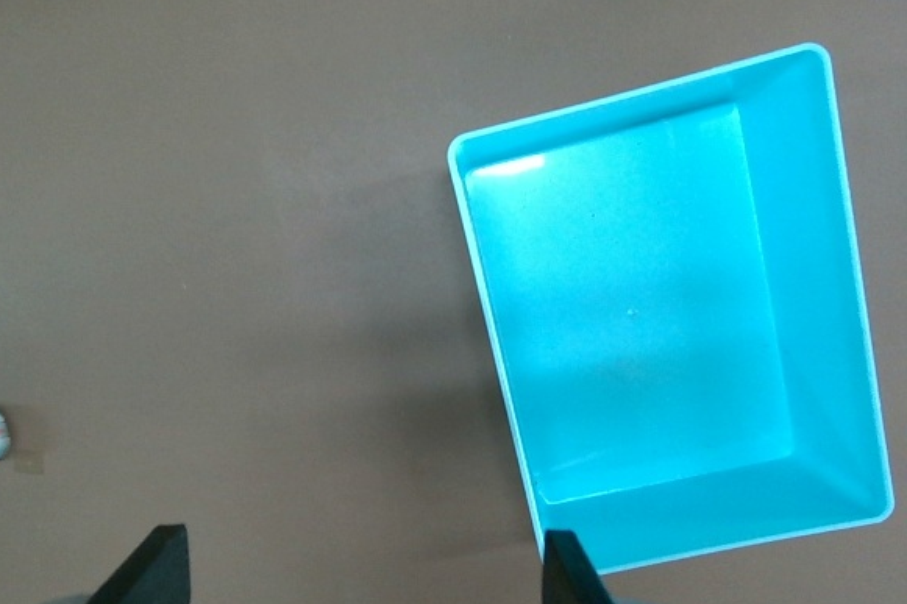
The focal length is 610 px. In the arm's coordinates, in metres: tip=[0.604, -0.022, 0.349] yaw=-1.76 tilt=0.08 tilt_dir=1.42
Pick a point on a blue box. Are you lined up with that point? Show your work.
Blue box: at (658, 308)
Where the gripper would land: (428, 346)
Offset right in the image ≈ 0.189 m
Offset up in the image ≈ 0.031 m
Image right, in the arm's axes = (cos(yaw), sin(yaw)) = (cos(-1.76), sin(-1.76)) = (-0.188, -0.982)
Image up, in the arm's axes = (-sin(yaw), cos(yaw)) = (0.982, -0.188)
Move = offset right × image right + offset up × image up = 0.189 × (-0.188, -0.982) + 0.031 × (0.982, -0.188) = (-0.005, -0.191) m
Goal = tip + move = (0.604, -0.022) + (-0.005, -0.191) = (0.599, -0.213) m
Distance to move = √((-0.005)² + (-0.191)²) = 0.191 m
Lined up (within 0.02 m)? 0.191 ≥ 0.02, so no
